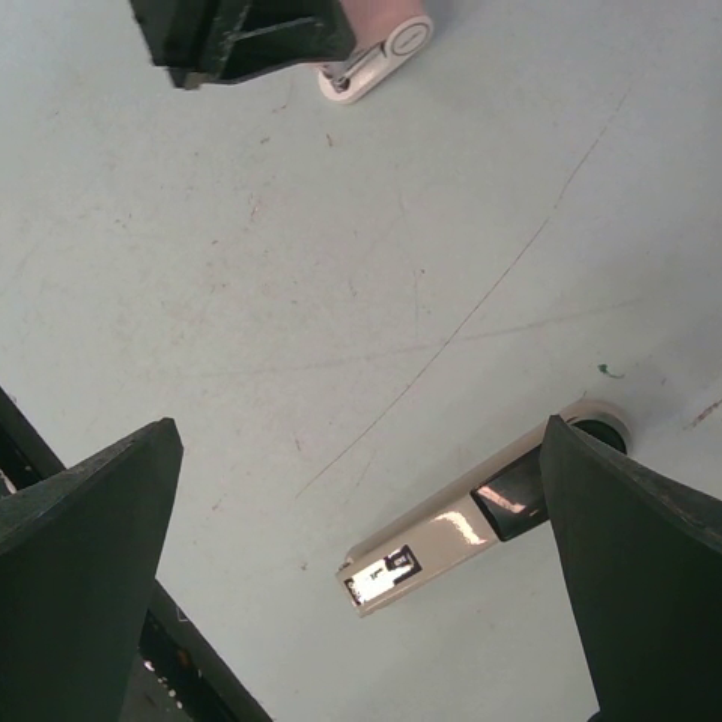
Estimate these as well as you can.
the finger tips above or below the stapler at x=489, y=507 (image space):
Above.
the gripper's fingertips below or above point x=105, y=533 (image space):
Above.
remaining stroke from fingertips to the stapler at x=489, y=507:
4.1 cm.
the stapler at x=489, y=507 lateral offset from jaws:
Right 5.3 cm.
